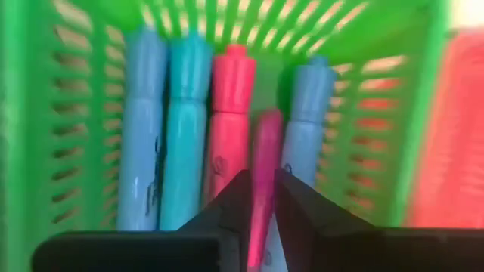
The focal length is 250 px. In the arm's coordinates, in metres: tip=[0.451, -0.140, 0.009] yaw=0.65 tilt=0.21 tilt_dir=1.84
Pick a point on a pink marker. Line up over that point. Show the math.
Pink marker: pixel (265, 147)
Spot straight below the gripper: (263, 178)
Offset right in the picture ≈ 0.001 m
Offset up in the picture ≈ 0.014 m
Picture right, in the arm's axes = (cos(yaw), sin(yaw)) = (cos(0.65), sin(0.65)) = (0.796, 0.605)
Picture up, in the arm's axes = (-sin(yaw), cos(yaw)) = (-0.605, 0.796)
Move = offset right · picture right + offset up · picture up = 0.001 · (0.796, 0.605) + 0.014 · (-0.605, 0.796) = (-0.008, 0.012) m
New position = tip + move = (0.451, -0.140) + (-0.008, 0.012) = (0.443, -0.128) m
Distance to move = √((-0.008)² + 0.012²) = 0.014 m
Lined up before moving (within 0.02 m)? 0.014 < 0.02, so yes
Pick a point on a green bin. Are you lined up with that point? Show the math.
Green bin: pixel (31, 113)
Spot straight below the gripper: (263, 178)
Offset right in the picture ≈ -0.070 m
Offset up in the picture ≈ 0.032 m
Picture right, in the arm's axes = (cos(yaw), sin(yaw)) = (cos(0.65), sin(0.65)) = (0.796, 0.605)
Picture up, in the arm's axes = (-sin(yaw), cos(yaw)) = (-0.605, 0.796)
Move = offset right · picture right + offset up · picture up = -0.070 · (0.796, 0.605) + 0.032 · (-0.605, 0.796) = (-0.075, -0.017) m
New position = tip + move = (0.451, -0.140) + (-0.075, -0.017) = (0.376, -0.157) m
Distance to move = √((-0.075)² + (-0.017)²) = 0.077 m
Lined up (within 0.02 m)? 0.077 ≥ 0.02, so no
